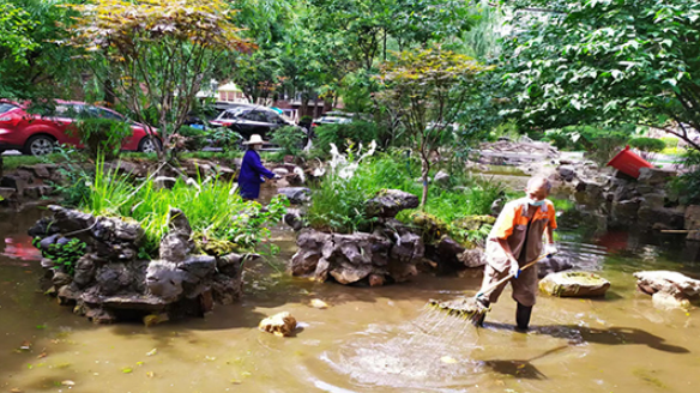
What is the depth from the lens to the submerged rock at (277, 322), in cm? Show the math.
Opposite edges: (258, 324), (297, 324)
Actual size across the view ≈ 35.7 cm
Apparent size = 297 - 258 = 39 px
Focal length ≈ 530 px
Distance = focal length * actual size / apparent size = 530 * 35.7 / 39 = 485.2 cm
